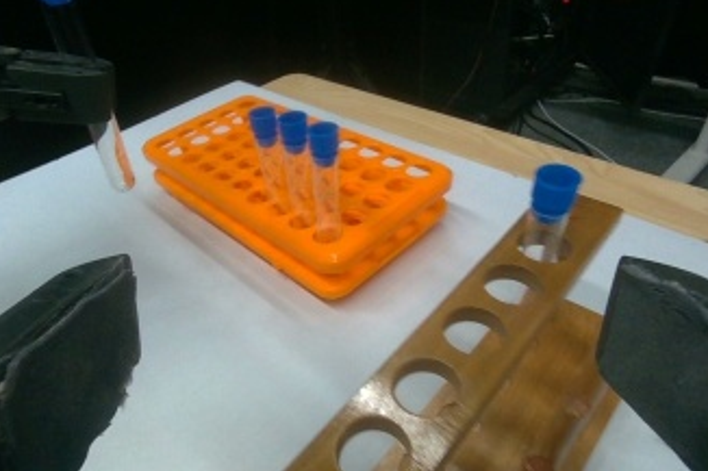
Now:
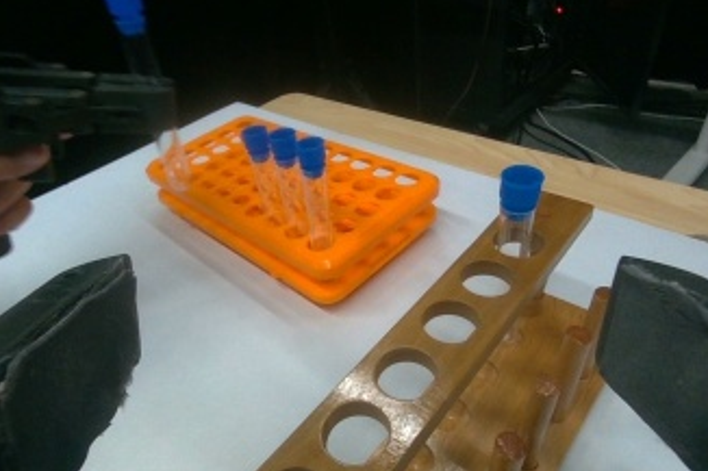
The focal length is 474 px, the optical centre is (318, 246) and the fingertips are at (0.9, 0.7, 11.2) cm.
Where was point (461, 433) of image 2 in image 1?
[473, 443]
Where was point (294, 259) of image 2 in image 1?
[298, 250]
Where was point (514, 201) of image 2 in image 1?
[547, 202]
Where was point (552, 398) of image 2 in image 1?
[582, 418]
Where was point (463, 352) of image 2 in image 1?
[488, 365]
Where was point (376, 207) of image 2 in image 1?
[386, 199]
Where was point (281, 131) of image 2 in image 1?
[290, 114]
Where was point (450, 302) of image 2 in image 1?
[472, 309]
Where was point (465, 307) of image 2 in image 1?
[488, 314]
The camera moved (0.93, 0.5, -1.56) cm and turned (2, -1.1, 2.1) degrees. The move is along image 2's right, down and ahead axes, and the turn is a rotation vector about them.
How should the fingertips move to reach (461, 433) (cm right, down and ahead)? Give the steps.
Match in image 1: (473, 443)
Lens distortion: small
Corrected for the turn = (473, 443) rotated by (-2, 1.1, -2.1) degrees = (493, 458)
Shift in x = 493 − 461 = 32 px
Pixels from centre = 493 − 318 = 175 px
Depth = (focal length × move right − pixels from centre × move ahead) / shift = (474 × 0.93 − 175 × (-1.56)) / 32 = (440.82 − (-273)) / 32 = 713.82 / 32 = 22.3 cm
Right of the camera = (x − centre x) × depth / focal length = (461 − 318) × 22.3 / 474 = 6.7 cm
Down from the camera = (y − centre y) × depth / focal length = (433 − 246) × 22.3 / 474 = 8.8 cm
Offset = (right, down, depth) − fingertips = (6.7, 8.8, 22.3) − (0.9, 0.7, 11.2) = (5.8, 8.1, 11.1) cm
Would the fingertips close on that exact spot? no
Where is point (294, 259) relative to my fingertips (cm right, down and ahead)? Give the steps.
Match in image 1: (298, 250)
Lens distortion: small
Corrected for the turn = (298, 250) rotated by (-2, 1.1, -2.1) degrees = (308, 267)
Shift in x = 308 − 294 = 14 px
Pixels from centre = 308 − 318 = -10 px
Depth = (focal length × move right − pixels from centre × move ahead) / shift = (474 × 0.93 − (-10) × (-1.56)) / 14 = (440.82 − 15.6) / 14 = 425.22 / 14 = 30.4 cm
Right of the camera = (x − centre x) × depth / focal length = (294 − 318) × 30.4 / 474 = -1.5 cm
Down from the camera = (y − centre y) × depth / focal length = (259 − 246) × 30.4 / 474 = 0.8 cm
Offset = (right, down, depth) − fingertips = (-1.5, 0.8, 30.4) − (0.9, 0.7, 11.2) = (-2.4, 0.1, 19.2) cm
Would the fingertips close on that exact spot? no
